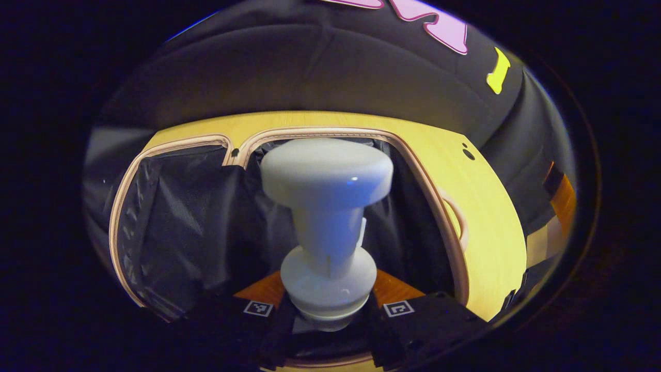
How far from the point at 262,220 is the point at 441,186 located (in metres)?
0.342

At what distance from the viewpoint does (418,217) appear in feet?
0.569

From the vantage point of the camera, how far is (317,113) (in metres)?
0.363

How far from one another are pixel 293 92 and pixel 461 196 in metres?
0.453

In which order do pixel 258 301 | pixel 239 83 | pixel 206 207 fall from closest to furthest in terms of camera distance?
pixel 258 301 < pixel 206 207 < pixel 239 83

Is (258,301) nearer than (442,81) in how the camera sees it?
Yes

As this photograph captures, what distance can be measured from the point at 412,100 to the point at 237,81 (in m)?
0.412

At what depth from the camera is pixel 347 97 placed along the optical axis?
1.068 feet

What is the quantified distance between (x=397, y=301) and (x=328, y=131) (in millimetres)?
228

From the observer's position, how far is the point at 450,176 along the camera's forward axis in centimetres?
33.4

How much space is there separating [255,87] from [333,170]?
0.333 meters

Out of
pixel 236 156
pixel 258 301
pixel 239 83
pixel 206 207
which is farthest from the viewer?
pixel 239 83

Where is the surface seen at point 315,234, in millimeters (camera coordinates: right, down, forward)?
(-7, 20, 63)

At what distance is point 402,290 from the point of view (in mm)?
86

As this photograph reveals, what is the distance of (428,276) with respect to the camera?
13.6 centimetres

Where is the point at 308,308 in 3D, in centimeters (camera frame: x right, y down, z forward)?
(-1.5, 8.1, 7.5)

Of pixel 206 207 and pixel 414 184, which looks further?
pixel 414 184

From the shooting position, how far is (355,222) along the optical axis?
0.063 metres

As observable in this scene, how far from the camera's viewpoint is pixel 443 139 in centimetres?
43.6

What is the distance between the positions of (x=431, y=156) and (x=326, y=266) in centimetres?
40.4

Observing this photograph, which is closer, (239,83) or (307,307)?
(307,307)

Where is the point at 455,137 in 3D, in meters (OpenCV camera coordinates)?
(0.453, -0.222, 0.475)

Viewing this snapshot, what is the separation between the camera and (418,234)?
0.166m
